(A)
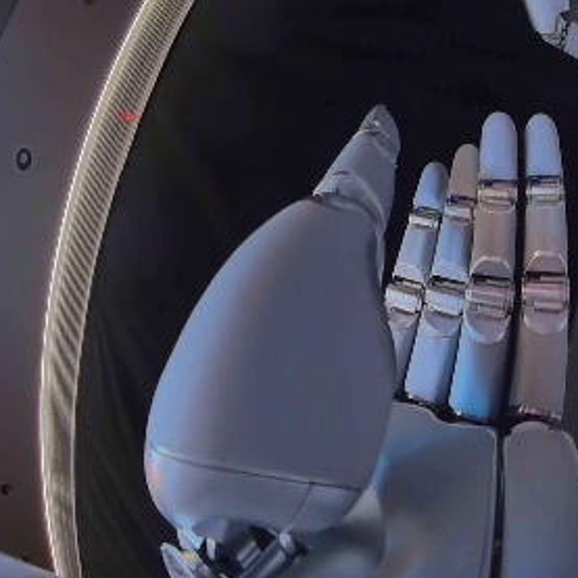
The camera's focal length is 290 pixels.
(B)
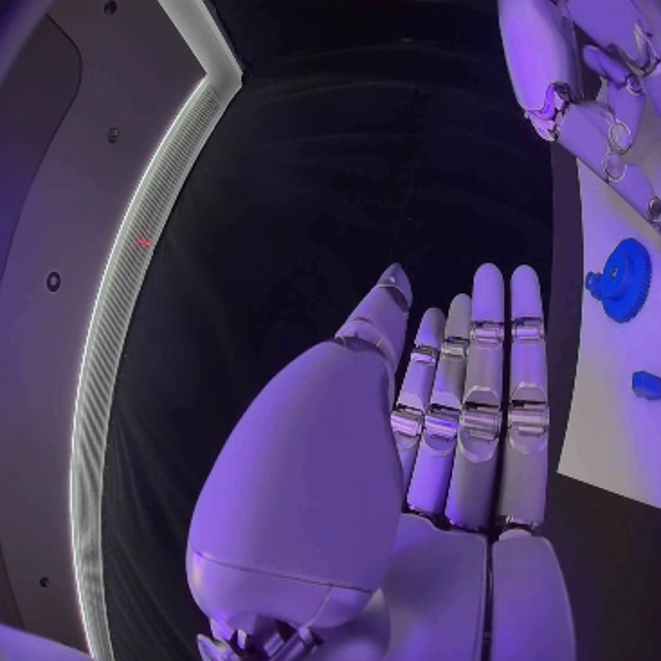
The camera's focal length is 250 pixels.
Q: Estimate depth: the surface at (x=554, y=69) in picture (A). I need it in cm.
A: The depth is 33.5 centimetres.
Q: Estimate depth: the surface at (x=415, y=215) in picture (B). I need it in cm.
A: It's about 56.8 centimetres away.
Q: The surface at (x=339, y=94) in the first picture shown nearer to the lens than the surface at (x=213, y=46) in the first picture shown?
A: Yes.
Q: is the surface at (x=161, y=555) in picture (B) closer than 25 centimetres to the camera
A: No.
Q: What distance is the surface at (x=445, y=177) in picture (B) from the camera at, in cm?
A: The surface at (x=445, y=177) in picture (B) sits about 56.3 centimetres away.
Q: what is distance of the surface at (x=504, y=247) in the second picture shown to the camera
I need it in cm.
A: 46.8 centimetres or so.
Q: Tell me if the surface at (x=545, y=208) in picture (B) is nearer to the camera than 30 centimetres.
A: No.
